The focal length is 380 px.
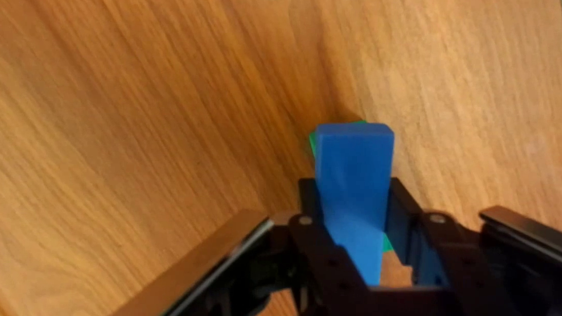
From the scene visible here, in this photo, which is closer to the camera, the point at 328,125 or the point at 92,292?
the point at 328,125

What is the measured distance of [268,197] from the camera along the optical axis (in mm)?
202

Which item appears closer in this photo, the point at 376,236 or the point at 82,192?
the point at 376,236

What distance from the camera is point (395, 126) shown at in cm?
19.2

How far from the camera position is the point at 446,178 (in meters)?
0.204

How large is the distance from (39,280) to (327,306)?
199mm

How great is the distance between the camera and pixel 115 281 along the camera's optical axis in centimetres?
21.4

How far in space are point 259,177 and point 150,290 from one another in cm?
10.9

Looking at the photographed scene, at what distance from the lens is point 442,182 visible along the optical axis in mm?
205

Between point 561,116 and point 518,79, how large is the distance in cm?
3.4

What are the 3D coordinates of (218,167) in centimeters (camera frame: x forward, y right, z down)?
(19.4, -3.2, 0.5)

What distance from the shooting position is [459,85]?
0.611 feet

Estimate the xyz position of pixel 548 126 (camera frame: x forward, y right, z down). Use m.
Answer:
(0.196, 0.142, -0.017)

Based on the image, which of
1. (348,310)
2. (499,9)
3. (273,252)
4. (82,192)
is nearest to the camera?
(348,310)

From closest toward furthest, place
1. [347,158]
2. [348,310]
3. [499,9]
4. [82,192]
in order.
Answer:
1. [348,310]
2. [347,158]
3. [499,9]
4. [82,192]

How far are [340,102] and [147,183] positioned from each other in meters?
0.106

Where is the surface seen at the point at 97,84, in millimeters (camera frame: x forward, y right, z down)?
(177, -85, -34)

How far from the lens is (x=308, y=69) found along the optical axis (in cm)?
18.0

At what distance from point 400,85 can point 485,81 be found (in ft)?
0.143

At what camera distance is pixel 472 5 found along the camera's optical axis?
173mm

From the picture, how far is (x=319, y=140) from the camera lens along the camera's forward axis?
144 mm

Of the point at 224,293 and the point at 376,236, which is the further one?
the point at 376,236

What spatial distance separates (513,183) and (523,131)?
0.030 metres
